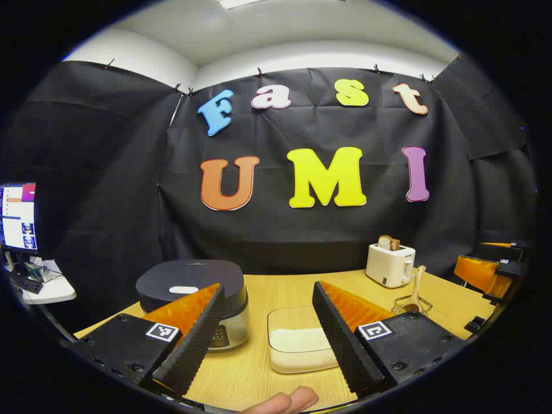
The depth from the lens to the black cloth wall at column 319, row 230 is 69.9 centimeters.
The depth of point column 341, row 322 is 7.5 centimeters.
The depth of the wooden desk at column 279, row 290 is 56.0 centimeters.
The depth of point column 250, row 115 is 79.2 centimeters.
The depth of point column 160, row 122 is 82.0 centimeters.
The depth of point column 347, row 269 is 69.9 centimeters.
